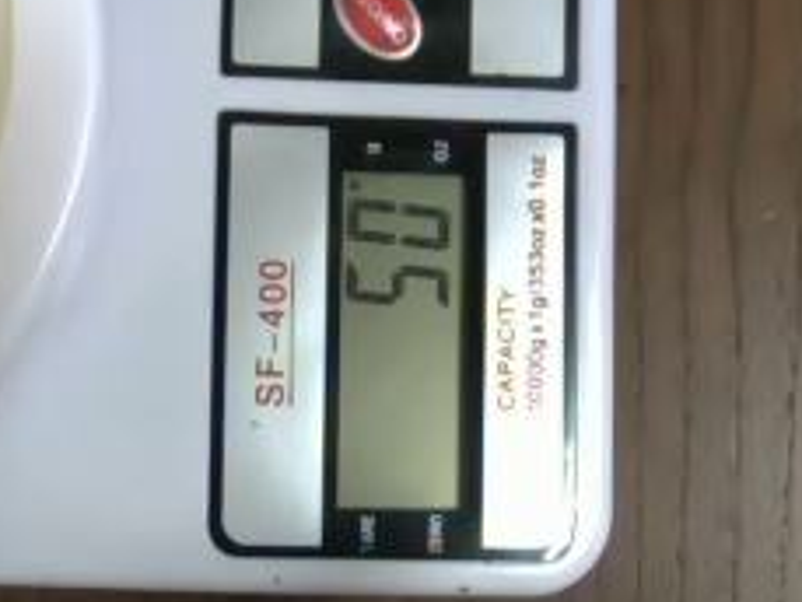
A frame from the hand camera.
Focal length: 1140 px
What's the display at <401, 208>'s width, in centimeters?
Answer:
1.8 centimeters
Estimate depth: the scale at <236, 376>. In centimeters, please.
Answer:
17.4 centimeters
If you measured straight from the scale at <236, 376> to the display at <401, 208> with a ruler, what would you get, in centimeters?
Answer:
3.6 centimeters
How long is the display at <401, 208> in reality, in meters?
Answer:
0.051 meters
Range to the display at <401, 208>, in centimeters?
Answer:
17.6 centimeters
